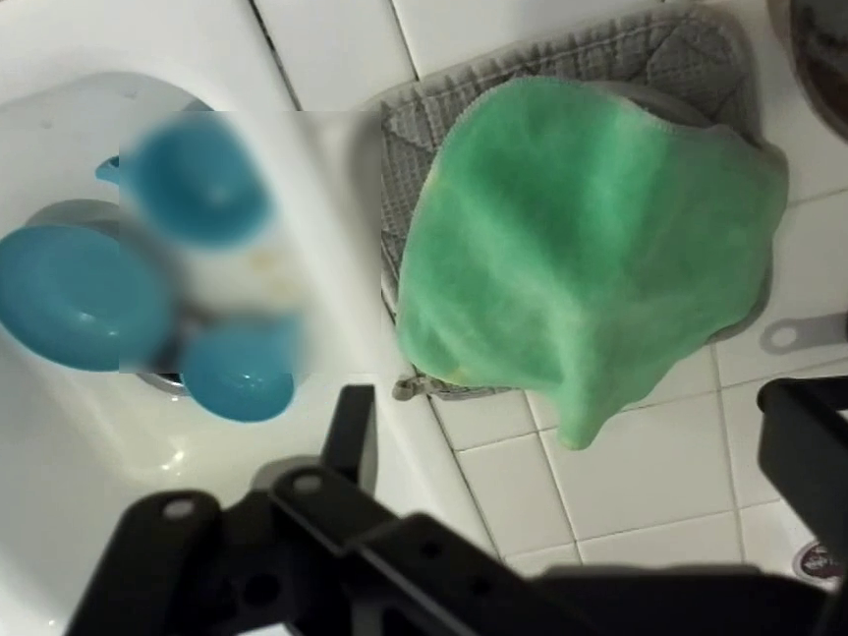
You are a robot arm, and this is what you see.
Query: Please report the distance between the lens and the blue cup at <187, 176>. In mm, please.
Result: 522 millimeters
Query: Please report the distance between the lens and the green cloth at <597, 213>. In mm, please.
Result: 303 millimeters
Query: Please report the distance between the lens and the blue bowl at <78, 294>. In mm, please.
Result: 593 millimeters
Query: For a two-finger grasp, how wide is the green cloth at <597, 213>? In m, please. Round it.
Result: 0.17 meters
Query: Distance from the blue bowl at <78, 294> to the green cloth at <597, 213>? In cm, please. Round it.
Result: 47 centimeters
